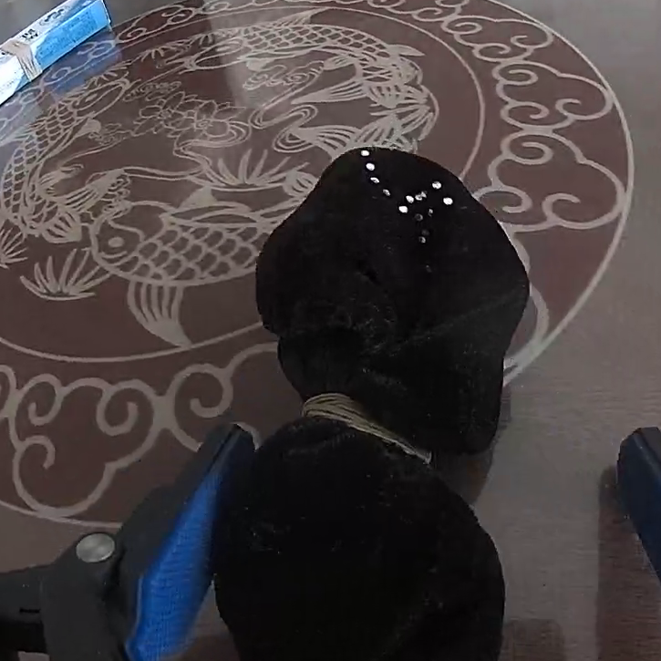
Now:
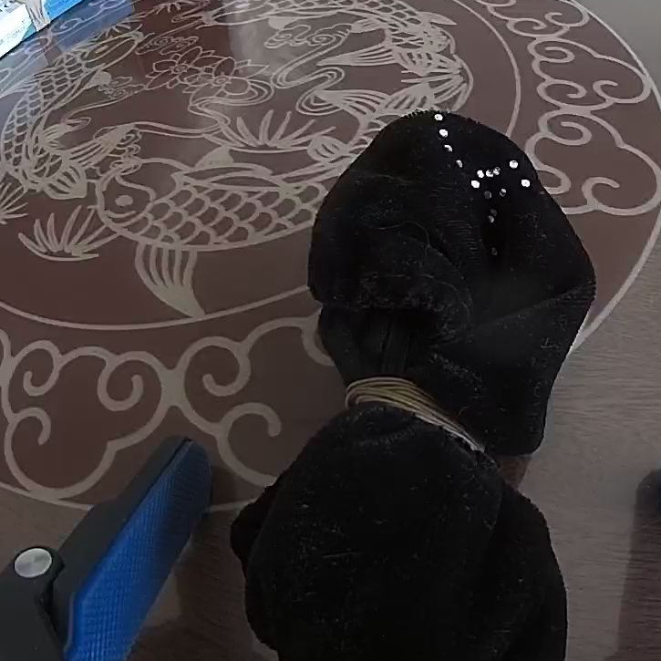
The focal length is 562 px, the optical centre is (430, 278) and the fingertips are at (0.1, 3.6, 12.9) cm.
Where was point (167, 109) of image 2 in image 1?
[153, 154]
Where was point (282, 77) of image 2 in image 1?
[259, 117]
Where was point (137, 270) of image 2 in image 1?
[129, 306]
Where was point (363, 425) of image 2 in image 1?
[298, 436]
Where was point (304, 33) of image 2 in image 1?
[279, 73]
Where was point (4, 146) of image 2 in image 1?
[3, 194]
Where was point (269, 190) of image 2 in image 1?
[248, 225]
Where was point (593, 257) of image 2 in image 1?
[530, 270]
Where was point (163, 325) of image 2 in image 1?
[154, 355]
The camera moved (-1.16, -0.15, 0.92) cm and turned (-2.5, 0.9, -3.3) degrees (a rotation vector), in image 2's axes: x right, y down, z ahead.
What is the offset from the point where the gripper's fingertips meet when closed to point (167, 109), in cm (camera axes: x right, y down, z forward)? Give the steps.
Match in image 1: (153, 154)
Lens distortion: large, but it has little effect on this depth
Corrected for the turn = (153, 154) rotated by (2.5, -0.9, 3.3) degrees = (147, 111)
Parallax in x = 147 − 167 = -20 px
Pixels from centre = 147 − 430 = -283 px
Depth = (focal length × move right − pixels from centre × move ahead) / parallax = (562 × (-1.16) − (-283) × 0.92) / (-20) = (-651.92 − (-260.36)) / (-20) = -391.56 / (-20) = 19.6 cm
Right of the camera ≈ -10.3 cm
Down from the camera ≈ -6.6 cm
From the fingertips = (right, down, depth) − fingertips = (-10.3, -6.6, 19.6) − (0.1, 3.6, 12.9) = (-10.4, -10.2, 6.7) cm
Between the fingers? no
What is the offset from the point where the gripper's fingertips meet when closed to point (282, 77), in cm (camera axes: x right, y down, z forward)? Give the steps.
Match in image 1: (259, 117)
Lens distortion: large, but it has little effect on this depth
Corrected for the turn = (259, 117) rotated by (2.5, -0.9, 3.3) degrees = (257, 79)
Parallax in x = 257 − 282 = -25 px
Pixels from centre = 257 − 430 = -173 px
Depth = (focal length × move right − pixels from centre × move ahead) / parallax = (562 × (-1.16) − (-173) × 0.92) / (-25) = (-651.92 − (-159.16)) / (-25) = -492.76 / (-25) = 19.7 cm
Right of the camera ≈ -5.6 cm
Down from the camera ≈ -7.6 cm
From the fingertips = (right, down, depth) − fingertips = (-5.6, -7.6, 19.7) − (0.1, 3.6, 12.9) = (-5.7, -11.2, 6.8) cm
Between the fingers? no
